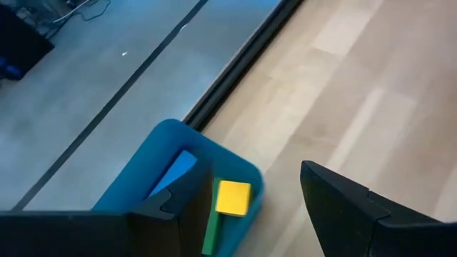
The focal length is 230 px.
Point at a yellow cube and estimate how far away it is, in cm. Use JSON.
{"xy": [233, 192], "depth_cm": 22.2}
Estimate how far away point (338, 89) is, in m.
0.274
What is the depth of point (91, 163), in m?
1.381
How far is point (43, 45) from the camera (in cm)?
209.4
